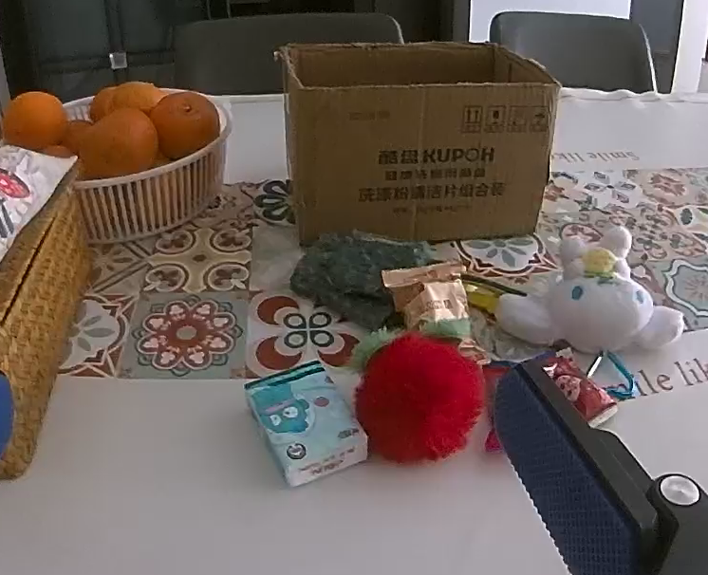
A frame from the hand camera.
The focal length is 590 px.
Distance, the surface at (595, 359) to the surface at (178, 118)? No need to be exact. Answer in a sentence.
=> That's roughly 413 millimeters.
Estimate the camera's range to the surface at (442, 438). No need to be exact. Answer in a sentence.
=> The surface at (442, 438) sits about 322 millimeters away.
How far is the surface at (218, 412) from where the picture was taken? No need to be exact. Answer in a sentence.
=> It's 373 millimeters away.
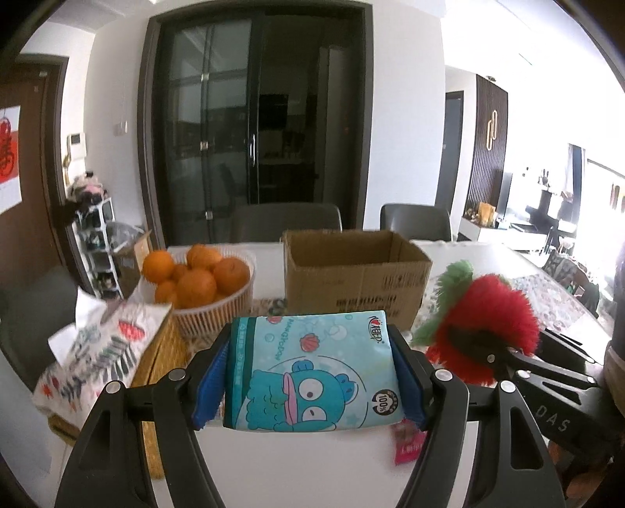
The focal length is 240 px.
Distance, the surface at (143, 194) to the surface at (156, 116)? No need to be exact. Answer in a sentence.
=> That's roughly 569 millimeters.
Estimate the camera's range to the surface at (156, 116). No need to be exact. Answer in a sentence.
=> The surface at (156, 116) sits about 1164 millimeters away.
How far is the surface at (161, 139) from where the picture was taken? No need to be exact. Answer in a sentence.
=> It's 1264 millimeters away.
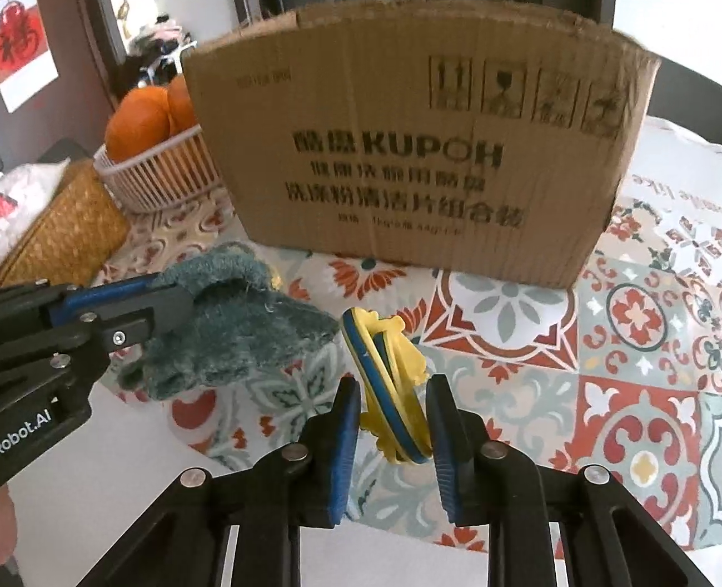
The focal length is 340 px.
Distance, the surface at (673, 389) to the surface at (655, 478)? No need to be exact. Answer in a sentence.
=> That's roughly 58 millimeters.
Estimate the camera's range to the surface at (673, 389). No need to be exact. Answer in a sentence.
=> The surface at (673, 389) sits about 133 millimeters away.
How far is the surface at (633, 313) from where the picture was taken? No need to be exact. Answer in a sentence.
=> It's 169 millimeters away.
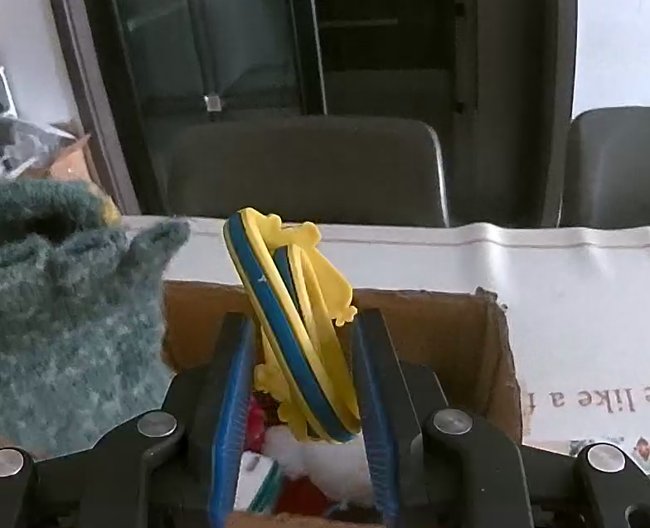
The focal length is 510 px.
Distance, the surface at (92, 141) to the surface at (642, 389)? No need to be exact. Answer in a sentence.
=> That's roughly 1738 millimeters.
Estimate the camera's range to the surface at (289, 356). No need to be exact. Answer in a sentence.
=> The surface at (289, 356) sits about 105 millimeters away.
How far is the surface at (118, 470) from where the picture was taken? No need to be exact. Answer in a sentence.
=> It's 68 millimeters away.
